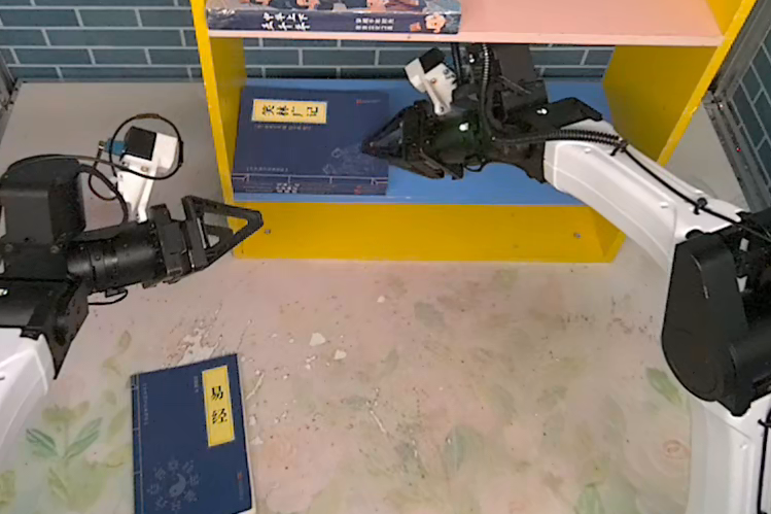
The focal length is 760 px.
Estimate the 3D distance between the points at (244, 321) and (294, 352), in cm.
7.6
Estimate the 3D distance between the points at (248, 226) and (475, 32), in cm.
28.2
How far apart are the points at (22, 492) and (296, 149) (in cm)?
49.3
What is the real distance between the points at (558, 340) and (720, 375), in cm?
42.4
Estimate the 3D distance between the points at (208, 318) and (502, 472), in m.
0.401
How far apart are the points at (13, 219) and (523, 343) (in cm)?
63.3
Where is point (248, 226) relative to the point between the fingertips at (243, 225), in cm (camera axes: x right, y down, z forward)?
1.0, -0.3, -4.4
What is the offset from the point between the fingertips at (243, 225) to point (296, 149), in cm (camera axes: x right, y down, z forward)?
4.4, -7.5, 17.7
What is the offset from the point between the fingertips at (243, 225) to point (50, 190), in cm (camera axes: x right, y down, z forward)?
-13.6, -4.3, -14.8
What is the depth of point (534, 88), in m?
0.778
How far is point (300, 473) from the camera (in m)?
0.852
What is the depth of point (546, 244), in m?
1.033
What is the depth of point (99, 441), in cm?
87.0
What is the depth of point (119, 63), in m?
1.266
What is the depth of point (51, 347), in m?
0.577
